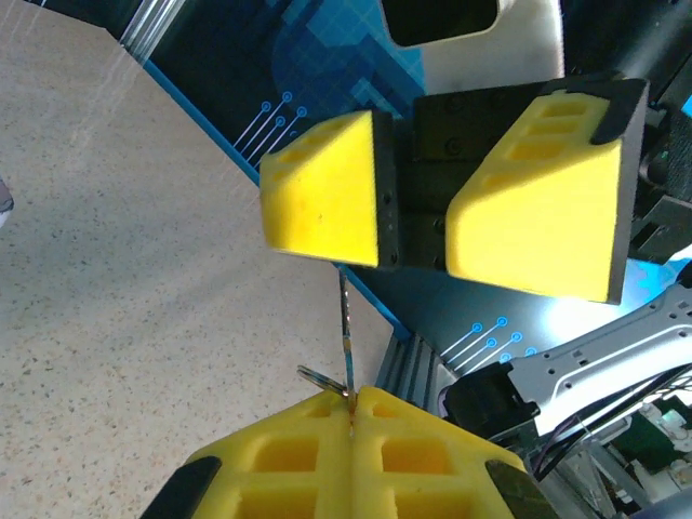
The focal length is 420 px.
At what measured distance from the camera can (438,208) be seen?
0.544ft

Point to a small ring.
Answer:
(321, 377)

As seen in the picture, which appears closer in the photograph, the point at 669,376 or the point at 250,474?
the point at 250,474

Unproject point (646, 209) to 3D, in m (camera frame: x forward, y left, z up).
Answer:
(0.210, -0.151, 0.025)

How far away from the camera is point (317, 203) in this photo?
0.424 feet

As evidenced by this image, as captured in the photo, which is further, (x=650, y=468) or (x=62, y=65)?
(x=650, y=468)

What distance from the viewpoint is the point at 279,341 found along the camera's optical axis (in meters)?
0.460

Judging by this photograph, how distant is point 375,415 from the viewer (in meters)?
0.079

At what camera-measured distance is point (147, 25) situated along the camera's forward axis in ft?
2.438

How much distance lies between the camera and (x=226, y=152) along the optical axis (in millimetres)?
745

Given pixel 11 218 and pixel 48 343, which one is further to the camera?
pixel 11 218

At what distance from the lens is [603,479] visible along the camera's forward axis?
1061 mm

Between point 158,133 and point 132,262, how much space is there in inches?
11.06

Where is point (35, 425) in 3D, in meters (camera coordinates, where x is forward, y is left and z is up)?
(0.239, 0.178, -0.096)

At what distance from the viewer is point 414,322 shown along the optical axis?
2.530 feet

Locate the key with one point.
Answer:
[346, 323]

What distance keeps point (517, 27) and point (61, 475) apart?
30.6 cm

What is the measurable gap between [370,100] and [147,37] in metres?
0.427

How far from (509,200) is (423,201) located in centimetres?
8.9
